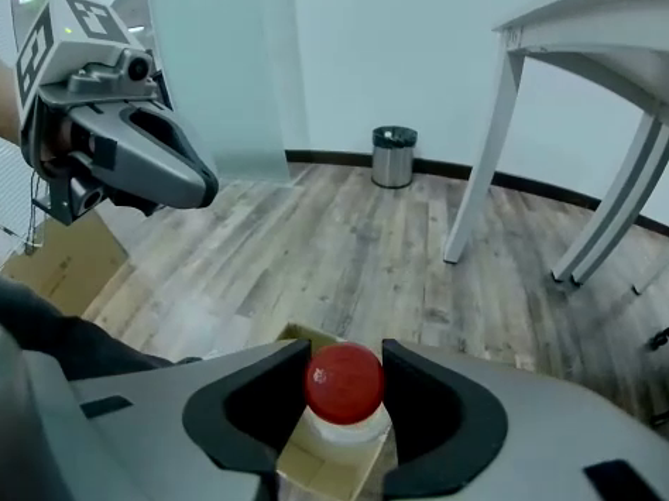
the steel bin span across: 217 millimetres.
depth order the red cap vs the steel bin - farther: The steel bin.
